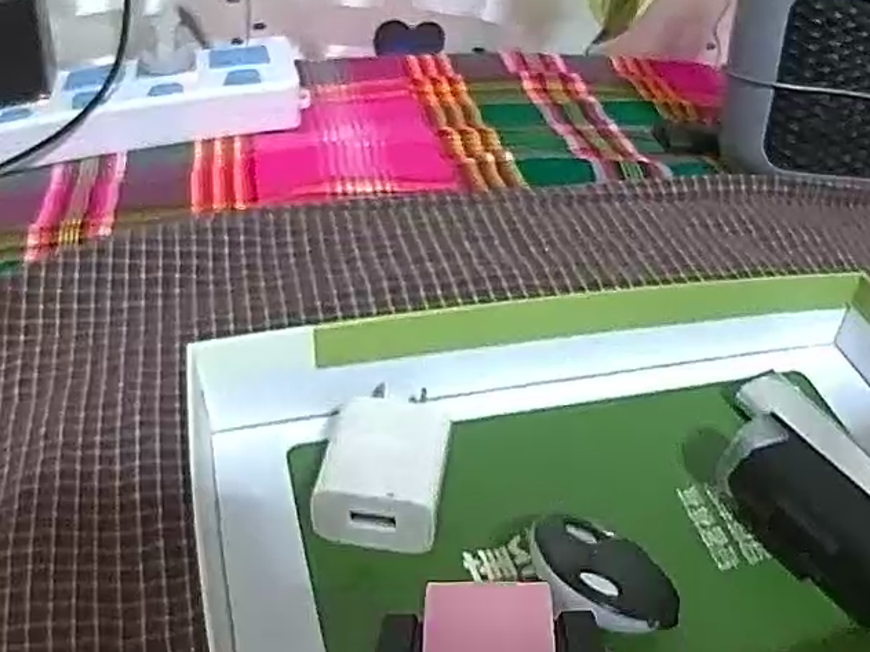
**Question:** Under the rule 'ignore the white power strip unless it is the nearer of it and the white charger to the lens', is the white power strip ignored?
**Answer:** Yes.

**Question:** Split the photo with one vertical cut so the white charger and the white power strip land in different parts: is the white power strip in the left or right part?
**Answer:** Left.

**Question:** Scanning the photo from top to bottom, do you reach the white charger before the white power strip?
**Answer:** No.

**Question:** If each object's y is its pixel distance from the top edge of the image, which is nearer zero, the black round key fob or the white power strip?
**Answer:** The white power strip.

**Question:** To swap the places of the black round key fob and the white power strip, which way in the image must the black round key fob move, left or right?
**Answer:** Left.

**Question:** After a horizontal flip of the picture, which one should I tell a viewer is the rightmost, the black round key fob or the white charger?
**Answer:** The white charger.

